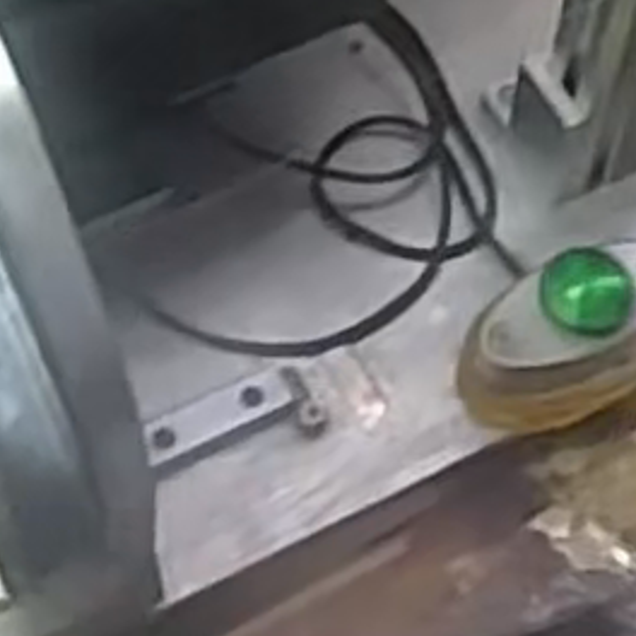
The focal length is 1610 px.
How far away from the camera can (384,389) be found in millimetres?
423

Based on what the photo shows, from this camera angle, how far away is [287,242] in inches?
17.46

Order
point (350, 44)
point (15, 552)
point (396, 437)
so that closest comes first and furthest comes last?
point (15, 552) → point (396, 437) → point (350, 44)

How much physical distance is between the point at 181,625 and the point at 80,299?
0.17m

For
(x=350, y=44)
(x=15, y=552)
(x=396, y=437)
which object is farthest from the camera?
(x=350, y=44)

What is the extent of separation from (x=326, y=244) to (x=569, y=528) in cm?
9.9

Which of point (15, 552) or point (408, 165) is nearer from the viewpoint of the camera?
point (15, 552)

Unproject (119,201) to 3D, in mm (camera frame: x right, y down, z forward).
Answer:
(-55, -32, 440)

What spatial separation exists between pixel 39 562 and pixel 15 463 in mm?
26

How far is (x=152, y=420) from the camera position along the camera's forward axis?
1.360 ft

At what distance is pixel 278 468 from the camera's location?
1.357 ft

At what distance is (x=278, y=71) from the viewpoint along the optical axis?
0.47m

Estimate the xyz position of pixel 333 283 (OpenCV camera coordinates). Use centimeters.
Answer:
(0.4, -1.0, 44.0)

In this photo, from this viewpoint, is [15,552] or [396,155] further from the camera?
[396,155]

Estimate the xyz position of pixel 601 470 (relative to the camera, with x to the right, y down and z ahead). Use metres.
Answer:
(0.075, 0.040, 0.436)

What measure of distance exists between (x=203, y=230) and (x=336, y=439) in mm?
70

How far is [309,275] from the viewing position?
1.444ft

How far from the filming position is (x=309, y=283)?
0.44m

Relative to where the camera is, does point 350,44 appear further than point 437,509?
Yes

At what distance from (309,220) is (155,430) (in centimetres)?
7.6

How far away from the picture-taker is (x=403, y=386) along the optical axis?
0.42m

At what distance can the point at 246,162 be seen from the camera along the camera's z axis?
452mm

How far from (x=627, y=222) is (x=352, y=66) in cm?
9.2
